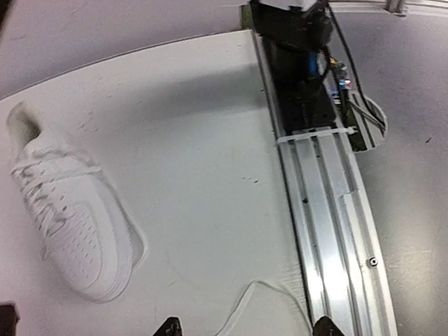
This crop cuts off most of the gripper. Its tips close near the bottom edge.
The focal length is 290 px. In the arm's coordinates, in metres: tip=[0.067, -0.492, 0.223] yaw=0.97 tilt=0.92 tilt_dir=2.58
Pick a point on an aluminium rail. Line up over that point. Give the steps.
Aluminium rail: pixel (327, 229)
Going straight down, the gripper lands at: (264, 322)
Gap right in the picture ≈ 0.073 m
Gap up in the picture ≈ 0.099 m
Picture right, in the arm's axes = (cos(yaw), sin(yaw)) = (cos(0.97), sin(0.97)) = (0.565, 0.825)
Picture up, in the arm's axes = (-sin(yaw), cos(yaw)) = (-0.825, 0.565)
Move = gap right * picture right + gap up * picture up = 0.073 * (0.565, 0.825) + 0.099 * (-0.825, 0.565) = (-0.040, 0.116) m
Goal = tip + move = (0.067, -0.492) + (-0.040, 0.116) = (0.027, -0.376) m
Length of the move = sqrt((-0.040)^2 + 0.116^2) = 0.123 m
Lined up before moving (within 0.02 m)? 0.123 >= 0.02, so no
